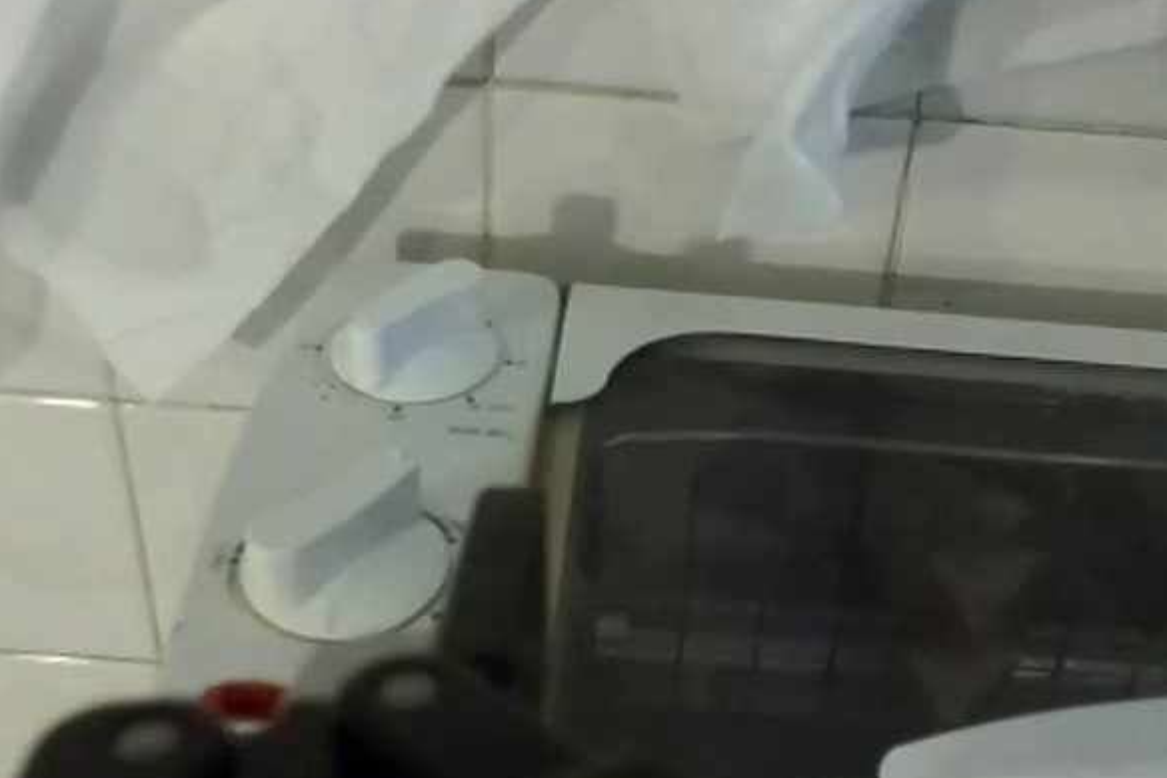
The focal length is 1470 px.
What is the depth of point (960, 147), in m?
0.39
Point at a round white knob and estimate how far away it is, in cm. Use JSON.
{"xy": [414, 349], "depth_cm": 36.7}
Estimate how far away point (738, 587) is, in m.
0.35
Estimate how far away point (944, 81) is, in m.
0.37
